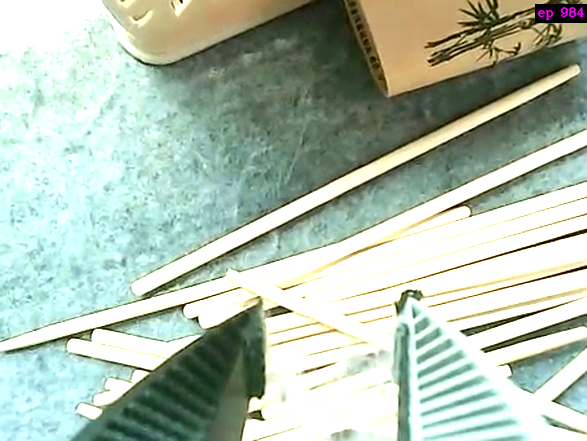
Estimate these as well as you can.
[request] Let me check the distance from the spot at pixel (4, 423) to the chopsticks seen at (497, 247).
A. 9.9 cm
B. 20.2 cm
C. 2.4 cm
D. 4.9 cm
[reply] B
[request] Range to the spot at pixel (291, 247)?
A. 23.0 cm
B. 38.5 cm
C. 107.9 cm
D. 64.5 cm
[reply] A
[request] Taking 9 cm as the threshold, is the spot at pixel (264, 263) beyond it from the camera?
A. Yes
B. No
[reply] A
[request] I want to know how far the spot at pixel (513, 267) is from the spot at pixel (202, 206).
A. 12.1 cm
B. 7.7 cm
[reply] A
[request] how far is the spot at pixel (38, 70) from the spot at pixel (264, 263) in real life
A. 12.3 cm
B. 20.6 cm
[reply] A
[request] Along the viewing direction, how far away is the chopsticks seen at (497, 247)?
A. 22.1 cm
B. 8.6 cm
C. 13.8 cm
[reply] A
